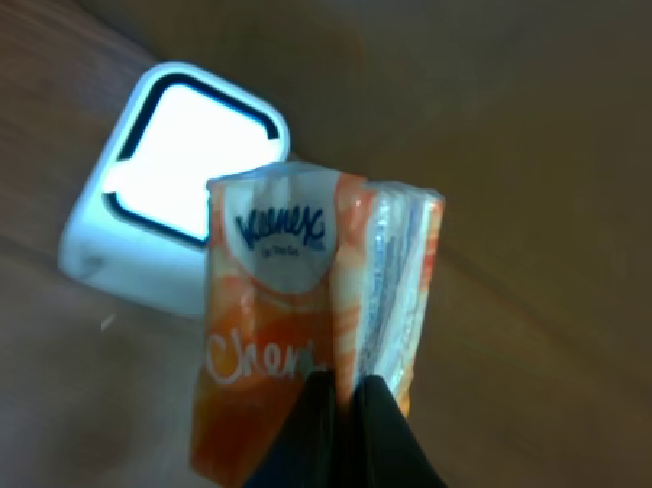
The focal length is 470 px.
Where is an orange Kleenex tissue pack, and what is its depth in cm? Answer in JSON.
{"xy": [322, 235], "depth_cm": 9.5}
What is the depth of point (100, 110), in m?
0.311
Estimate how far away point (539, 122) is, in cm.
28.2
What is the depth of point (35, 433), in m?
0.240
